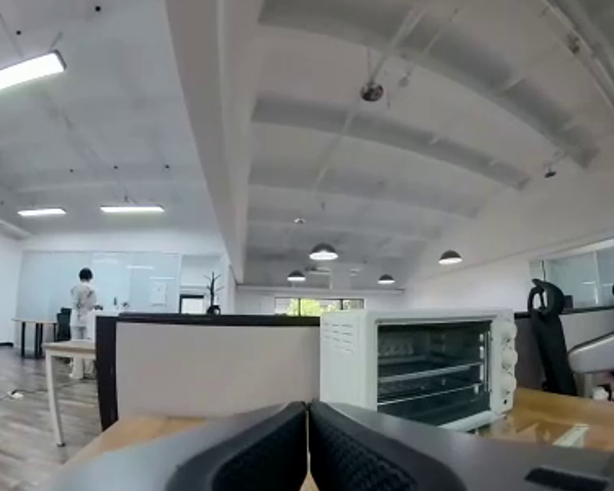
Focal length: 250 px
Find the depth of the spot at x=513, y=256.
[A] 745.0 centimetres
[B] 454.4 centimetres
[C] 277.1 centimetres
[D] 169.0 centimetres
[B]

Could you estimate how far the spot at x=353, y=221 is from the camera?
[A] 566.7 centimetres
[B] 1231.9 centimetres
[A]

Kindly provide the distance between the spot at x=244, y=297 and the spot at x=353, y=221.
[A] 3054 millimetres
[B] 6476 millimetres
[A]

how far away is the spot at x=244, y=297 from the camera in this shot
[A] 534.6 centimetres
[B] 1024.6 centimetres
[A]

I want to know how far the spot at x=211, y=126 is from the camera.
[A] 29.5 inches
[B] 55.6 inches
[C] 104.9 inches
[B]

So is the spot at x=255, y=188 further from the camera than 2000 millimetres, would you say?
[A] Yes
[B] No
[A]

